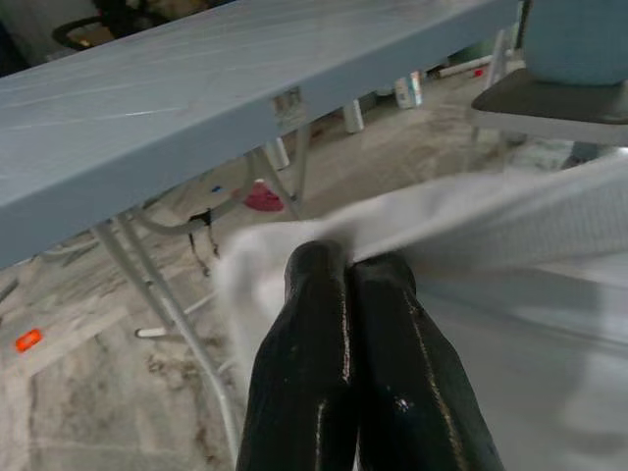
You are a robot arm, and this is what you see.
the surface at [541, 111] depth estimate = 89.7 centimetres.
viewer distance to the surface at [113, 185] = 29.7 centimetres.
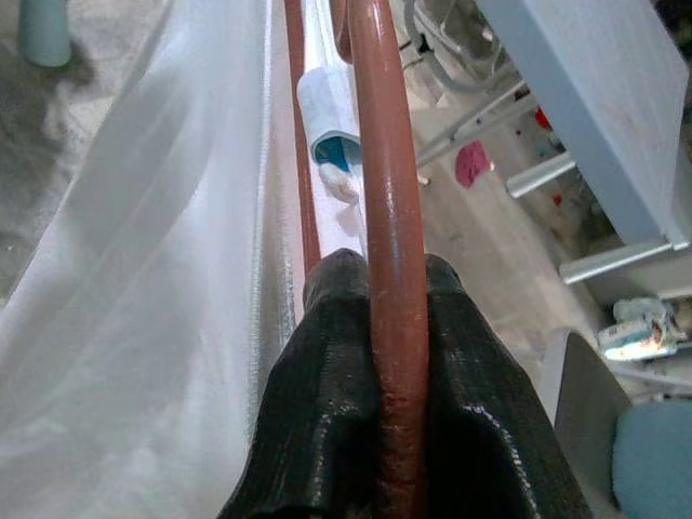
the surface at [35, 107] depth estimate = 86.0 centimetres.
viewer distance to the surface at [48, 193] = 82.9 centimetres.
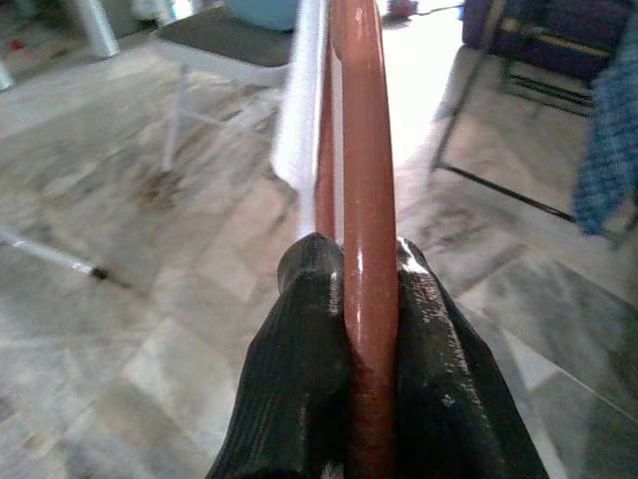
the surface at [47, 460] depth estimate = 73.5 centimetres.
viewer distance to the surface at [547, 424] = 82.5 centimetres.
